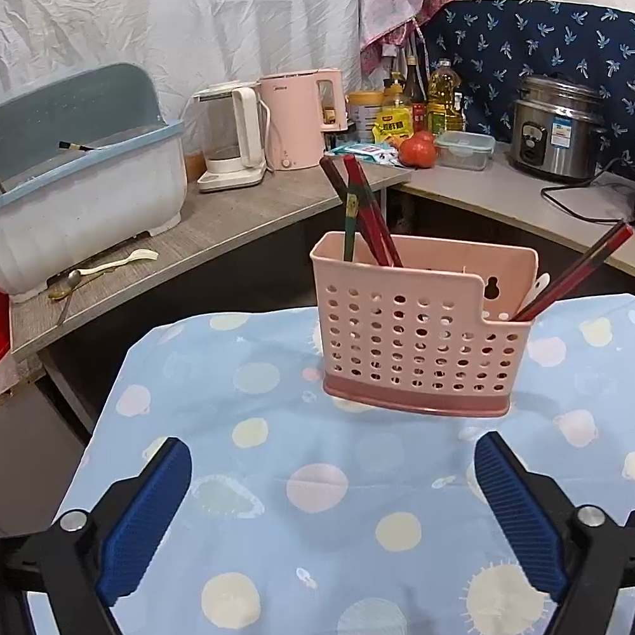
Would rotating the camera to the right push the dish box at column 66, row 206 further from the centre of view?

yes

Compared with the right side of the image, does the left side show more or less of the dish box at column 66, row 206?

more

